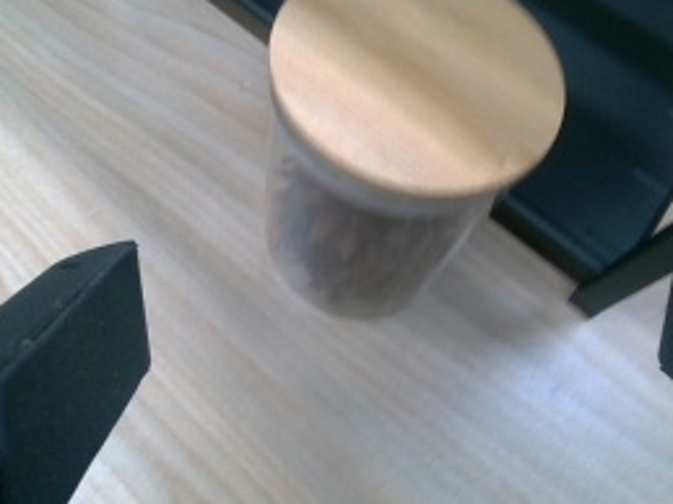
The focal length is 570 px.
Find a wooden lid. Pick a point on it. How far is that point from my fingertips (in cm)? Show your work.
Where the fingertips would meet: at (394, 253), depth ~ 11.2 cm
Wooden lid: at (417, 81), depth ~ 12.3 cm
Forward = object depth - fingertip depth = 12.3 - 11.2 = 1.1 cm
Right of the fingertips ~ 0.6 cm
Down from the fingertips ~ -3.7 cm
Straight-line distance = sqrt(forward**2 + right**2 + down**2) = sqrt(1.1**2 + 0.6**2 + (-3.7)**2) = 3.9 cm
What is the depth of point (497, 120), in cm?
12.1
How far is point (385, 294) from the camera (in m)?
0.17
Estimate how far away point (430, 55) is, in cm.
12.7
